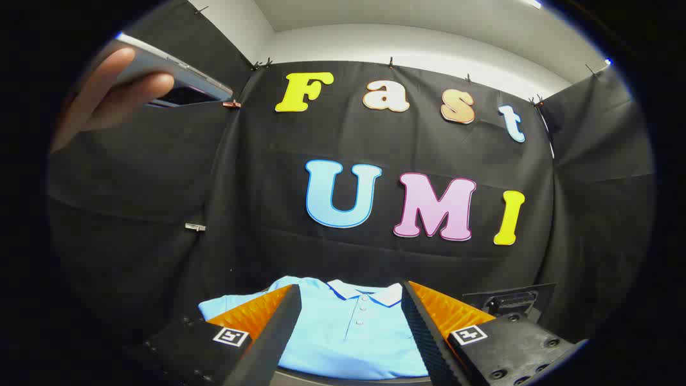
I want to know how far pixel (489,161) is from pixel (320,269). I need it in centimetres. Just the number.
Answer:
95.4
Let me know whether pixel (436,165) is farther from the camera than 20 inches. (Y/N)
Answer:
Y.
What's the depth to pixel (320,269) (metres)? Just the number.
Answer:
0.824
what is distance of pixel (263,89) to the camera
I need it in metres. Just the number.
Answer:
0.960
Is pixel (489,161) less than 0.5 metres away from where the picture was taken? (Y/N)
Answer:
N.
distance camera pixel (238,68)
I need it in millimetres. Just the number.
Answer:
869
